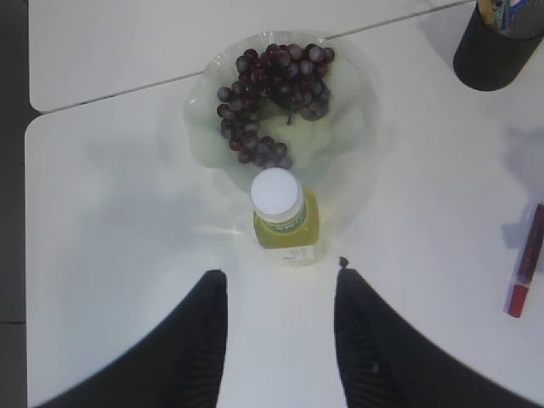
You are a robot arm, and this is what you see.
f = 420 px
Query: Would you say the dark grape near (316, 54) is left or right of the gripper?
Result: My answer: right.
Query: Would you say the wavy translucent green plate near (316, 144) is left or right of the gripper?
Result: My answer: right.
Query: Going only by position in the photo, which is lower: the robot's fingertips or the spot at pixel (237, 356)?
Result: In the photo, the spot at pixel (237, 356) appears lower than the robot's fingertips.
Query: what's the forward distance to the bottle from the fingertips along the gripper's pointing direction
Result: Approximately 19.0 centimeters.
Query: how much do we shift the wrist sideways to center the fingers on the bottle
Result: Roughly 0.7 centimeters to the right for the bottle.
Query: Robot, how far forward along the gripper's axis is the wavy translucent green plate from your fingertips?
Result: Looks like 42.7 centimeters.
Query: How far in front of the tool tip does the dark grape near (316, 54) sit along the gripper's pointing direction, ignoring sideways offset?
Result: 42.4 centimeters or so.
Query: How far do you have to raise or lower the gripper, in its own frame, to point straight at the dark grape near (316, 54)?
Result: Moving 4.4 centimeters up aligns it.
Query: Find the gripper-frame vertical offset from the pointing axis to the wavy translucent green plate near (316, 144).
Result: It's 6.6 centimeters down.
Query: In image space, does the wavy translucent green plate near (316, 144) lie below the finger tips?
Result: No.
